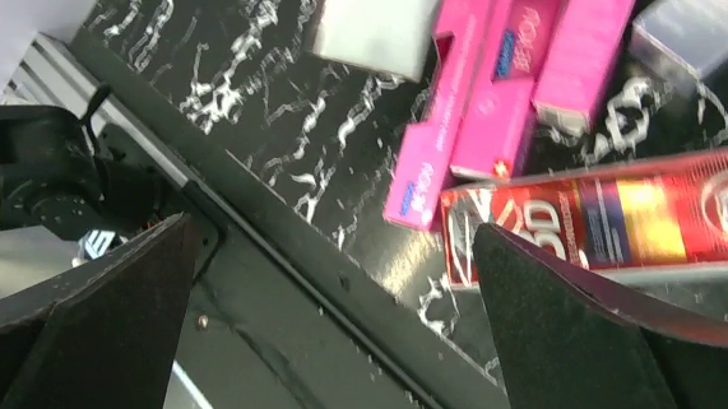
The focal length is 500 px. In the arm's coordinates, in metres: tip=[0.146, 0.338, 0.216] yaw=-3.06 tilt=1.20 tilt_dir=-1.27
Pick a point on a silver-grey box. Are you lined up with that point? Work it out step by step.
Silver-grey box: pixel (685, 35)
Spot straight below the gripper: (468, 270)
Error right in the picture ~ 0.124 m
Error up in the picture ~ 0.115 m
Picture right, in the arm's axes = (cos(yaw), sin(yaw)) = (cos(-3.06), sin(-3.06)) = (-0.997, -0.082)
Picture up, in the arm's axes = (-sin(yaw), cos(yaw)) = (0.082, -0.997)
Move = error right * picture right + error up * picture up = 0.124 * (-0.997, -0.082) + 0.115 * (0.082, -0.997) = (-0.114, -0.125) m
Target = tip + move = (0.146, 0.338) + (-0.114, -0.125) = (0.032, 0.213) m
Length of the move = sqrt((-0.114)**2 + (-0.125)**2) = 0.169 m
Lined up (within 0.02 m)? 0.169 >= 0.02, so no
